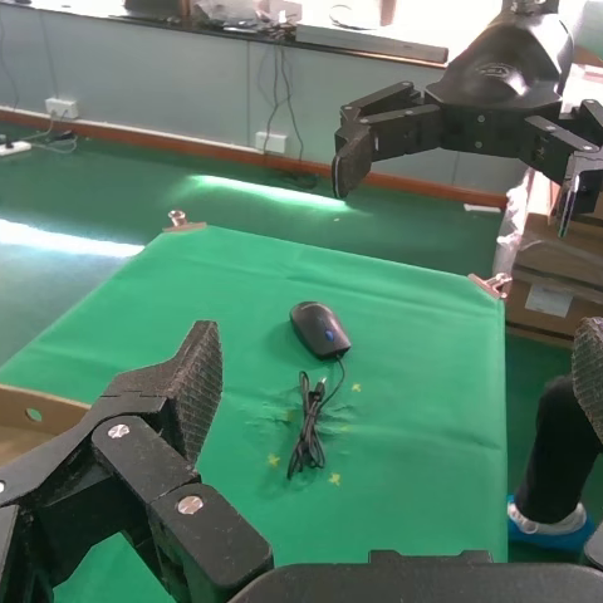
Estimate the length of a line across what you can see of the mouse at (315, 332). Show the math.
Physical span ≈ 5.8 cm
Opposite edges: (302, 341), (338, 319)
Span in the image = √((338 − 302)² + (341 − 319)²) = 42 px
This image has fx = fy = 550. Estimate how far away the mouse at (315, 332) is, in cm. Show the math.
Distance = focal length × physical span ÷ span in the image = 550 × 5.8 ÷ 42 = 76.0 cm
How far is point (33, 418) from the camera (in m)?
0.55
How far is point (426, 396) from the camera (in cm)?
67.0
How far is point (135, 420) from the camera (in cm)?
10.7
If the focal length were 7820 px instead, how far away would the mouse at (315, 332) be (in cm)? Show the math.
Distance = focal length × physical span ÷ span in the image = 7820 × 5.8 ÷ 42 = 1079.9 cm
